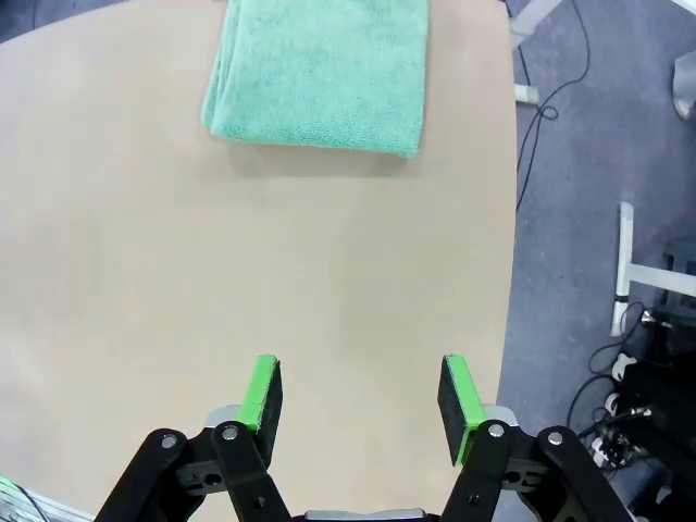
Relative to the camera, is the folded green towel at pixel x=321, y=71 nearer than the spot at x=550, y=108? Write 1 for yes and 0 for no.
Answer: 1
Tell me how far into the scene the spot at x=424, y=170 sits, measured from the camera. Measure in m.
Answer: 0.321m.
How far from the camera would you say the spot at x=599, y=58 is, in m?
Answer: 1.150m.
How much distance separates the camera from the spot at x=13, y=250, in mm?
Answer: 318mm.
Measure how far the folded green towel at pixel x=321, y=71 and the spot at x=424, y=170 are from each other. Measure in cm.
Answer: 11.8cm.
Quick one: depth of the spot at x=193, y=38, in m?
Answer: 0.304m.
